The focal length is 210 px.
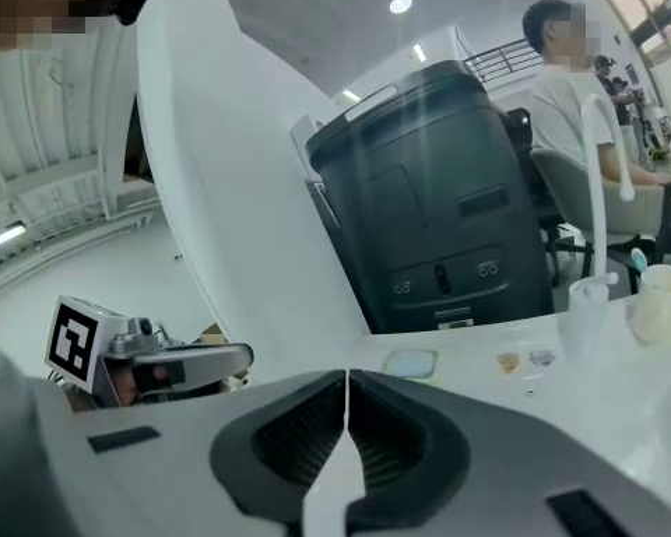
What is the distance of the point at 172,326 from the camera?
2922mm

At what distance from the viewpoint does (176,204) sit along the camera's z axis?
1.239 feet

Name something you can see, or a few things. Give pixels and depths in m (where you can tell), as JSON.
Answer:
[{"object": "cup", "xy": [664, 301]}, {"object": "soap", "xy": [411, 364], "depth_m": 0.360}, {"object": "small bottle", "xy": [583, 312]}]

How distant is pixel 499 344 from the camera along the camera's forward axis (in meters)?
0.297

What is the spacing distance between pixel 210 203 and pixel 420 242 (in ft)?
1.502

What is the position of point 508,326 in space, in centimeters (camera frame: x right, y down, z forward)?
(30.7, 10.5, 30.4)

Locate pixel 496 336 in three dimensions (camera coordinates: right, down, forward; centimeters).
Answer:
(28.7, 12.3, 30.9)

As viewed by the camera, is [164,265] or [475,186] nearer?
[475,186]

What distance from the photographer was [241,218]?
33.9cm

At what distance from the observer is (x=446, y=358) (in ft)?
1.103

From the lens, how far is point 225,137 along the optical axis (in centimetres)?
33.6

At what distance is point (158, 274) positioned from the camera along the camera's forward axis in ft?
9.628

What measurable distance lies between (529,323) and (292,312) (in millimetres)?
426

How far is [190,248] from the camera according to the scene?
400mm

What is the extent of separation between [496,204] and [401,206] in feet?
0.740

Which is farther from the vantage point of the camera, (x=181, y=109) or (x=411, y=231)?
(x=411, y=231)

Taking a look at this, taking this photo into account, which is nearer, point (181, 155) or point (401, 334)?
point (181, 155)

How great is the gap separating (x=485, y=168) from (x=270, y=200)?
46.7cm
